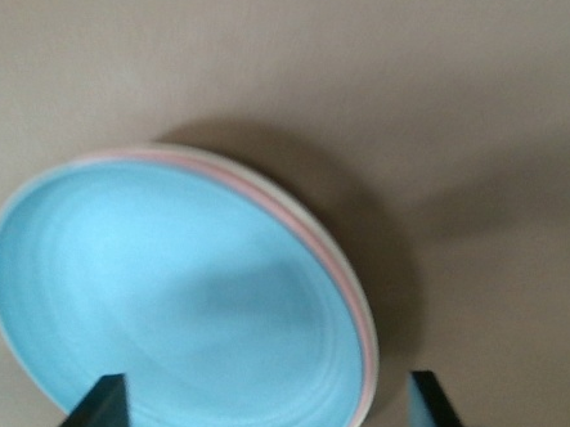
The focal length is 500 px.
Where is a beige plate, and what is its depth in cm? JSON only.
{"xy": [357, 308], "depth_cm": 20.6}
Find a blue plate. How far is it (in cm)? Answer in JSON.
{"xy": [178, 313], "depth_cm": 26.1}
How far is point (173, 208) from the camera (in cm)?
23.2
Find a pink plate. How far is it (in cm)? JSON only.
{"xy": [341, 274], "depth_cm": 20.4}
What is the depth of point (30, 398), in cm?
36.4
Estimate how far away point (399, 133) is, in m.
0.21
